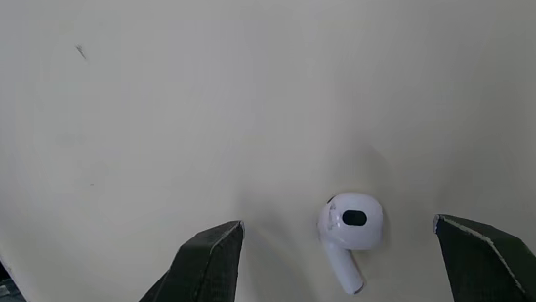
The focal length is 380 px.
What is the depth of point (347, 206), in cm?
10.0
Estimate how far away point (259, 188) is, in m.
0.104
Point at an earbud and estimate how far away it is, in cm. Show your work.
Position in the image: (350, 218)
Endpoints: (322, 243), (378, 243)
Apparent size = 378 - 322 = 56 px
Real size ≈ 1.5 cm
Distance = focal length · real size / apparent size = 380 · 1.5 / 56 = 10.2 cm
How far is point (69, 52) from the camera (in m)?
0.099
